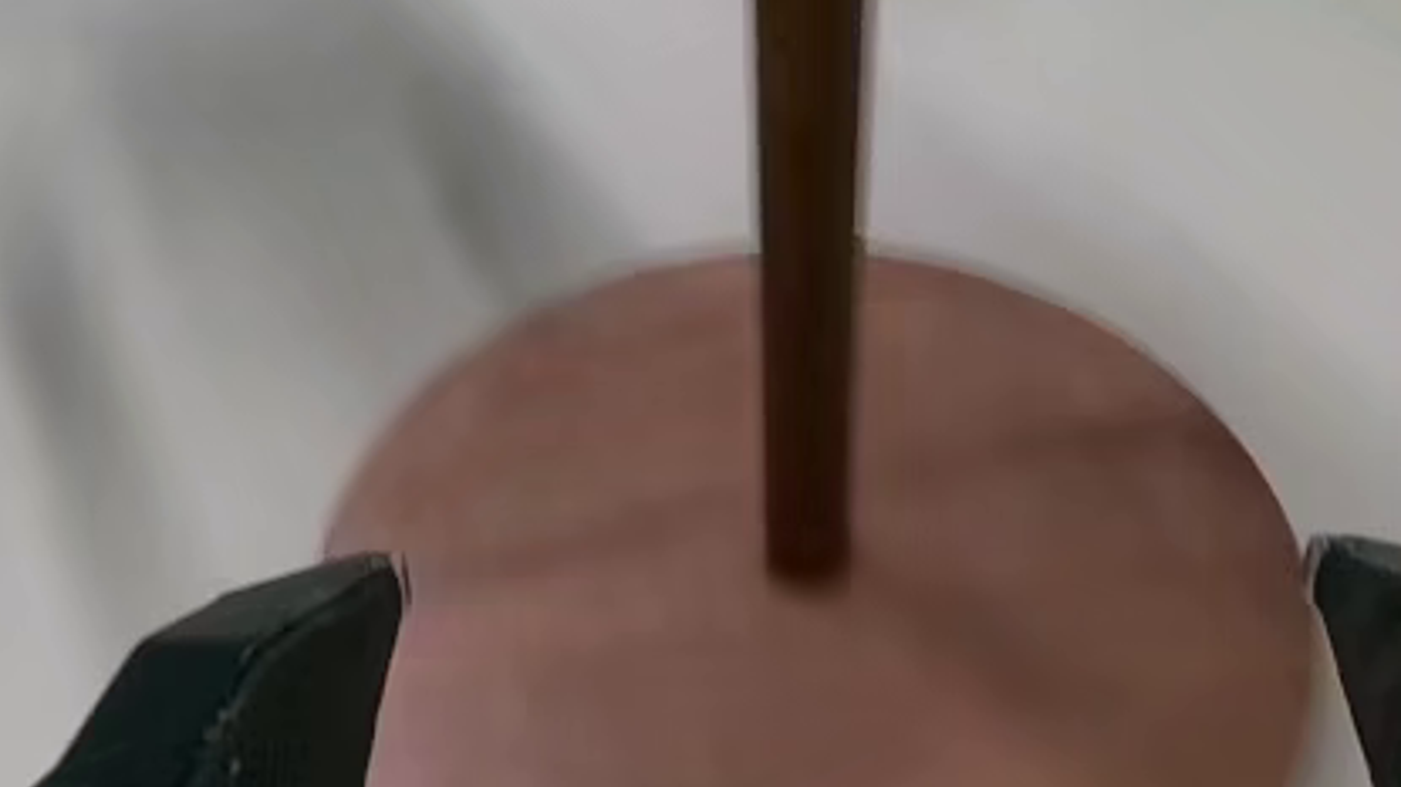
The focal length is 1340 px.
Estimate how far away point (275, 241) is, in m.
0.256
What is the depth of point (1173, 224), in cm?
25.5
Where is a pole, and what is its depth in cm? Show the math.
Pixel: (808, 99)
Opposite edges: (757, 123), (862, 123)
Span in pixels = 862 - 757 = 105 px
Physical span ≈ 1.1 cm
Depth = focal length × physical span / span in pixels = 1340 × 1.1 / 105 = 14.0 cm
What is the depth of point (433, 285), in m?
0.247
